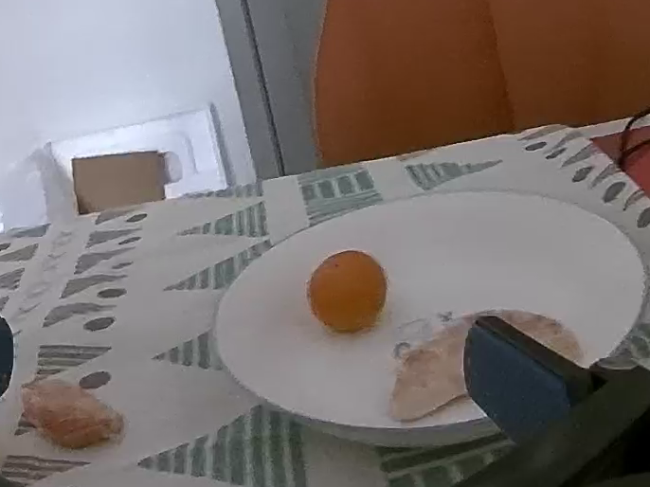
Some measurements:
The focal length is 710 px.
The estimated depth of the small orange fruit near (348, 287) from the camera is thirty-four centimetres.
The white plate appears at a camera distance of thirty-eight centimetres.
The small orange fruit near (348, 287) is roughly four centimetres across.
